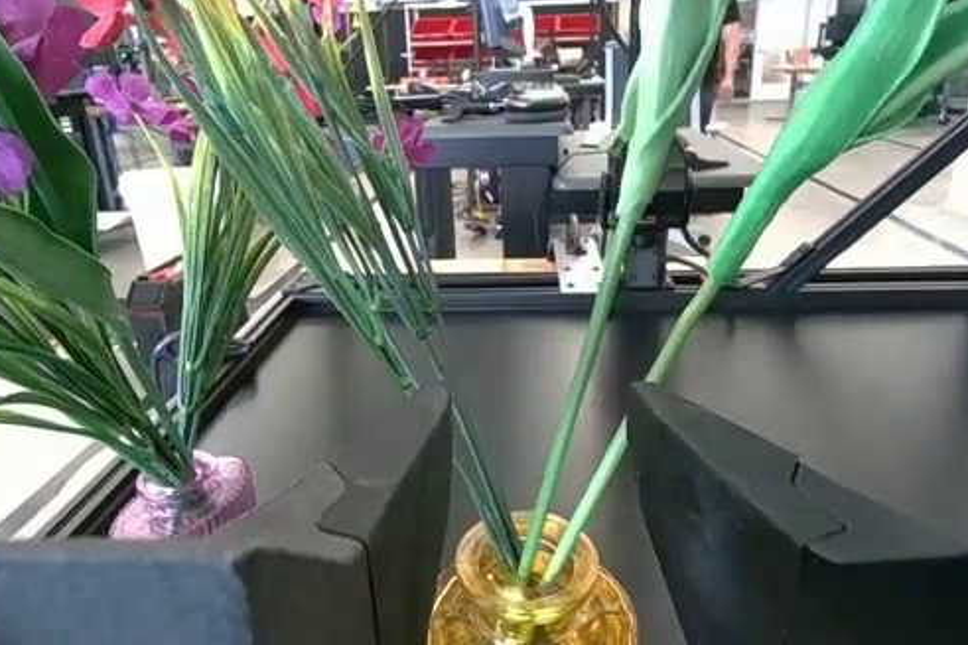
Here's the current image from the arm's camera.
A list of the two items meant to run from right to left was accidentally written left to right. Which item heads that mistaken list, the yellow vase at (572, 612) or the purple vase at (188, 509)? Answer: The purple vase.
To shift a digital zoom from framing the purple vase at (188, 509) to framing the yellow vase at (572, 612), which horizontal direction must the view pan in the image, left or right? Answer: Right.
